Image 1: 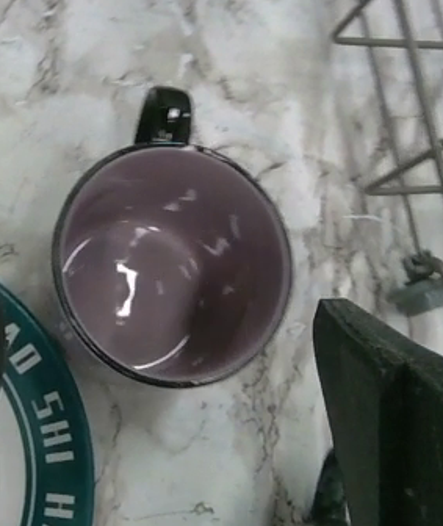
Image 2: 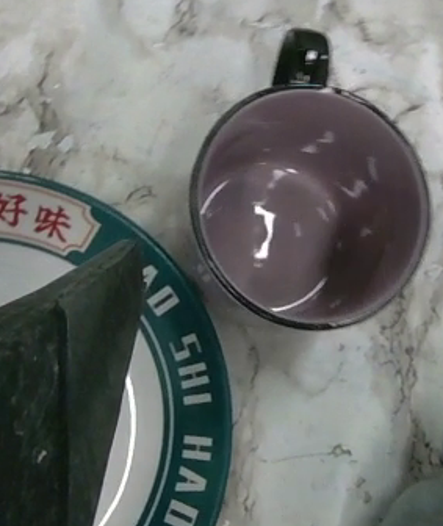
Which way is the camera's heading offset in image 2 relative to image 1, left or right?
Left
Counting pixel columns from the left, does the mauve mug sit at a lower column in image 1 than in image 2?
Yes
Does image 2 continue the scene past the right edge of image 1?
No
